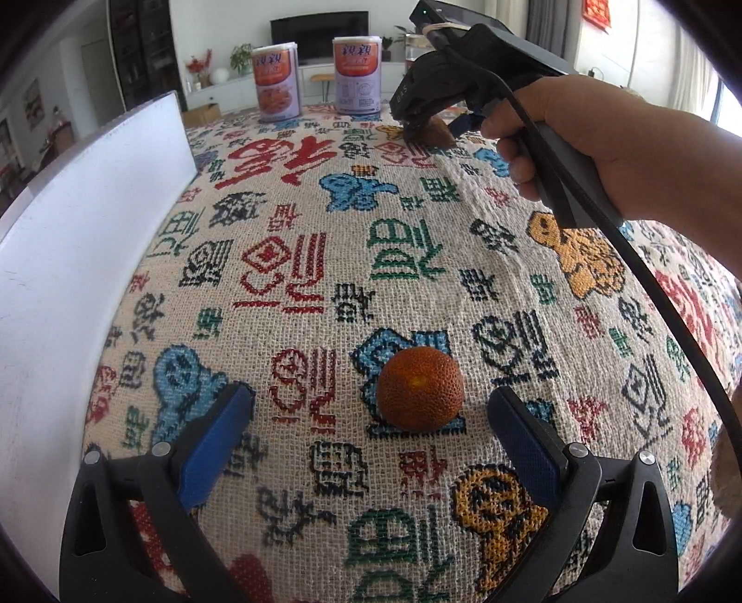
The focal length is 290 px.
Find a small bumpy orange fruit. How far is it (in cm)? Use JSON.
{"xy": [421, 381], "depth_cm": 9.1}
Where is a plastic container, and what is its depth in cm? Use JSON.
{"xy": [354, 86], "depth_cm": 29.7}
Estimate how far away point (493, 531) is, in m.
0.078
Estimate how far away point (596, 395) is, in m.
0.107
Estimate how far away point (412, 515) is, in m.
0.085
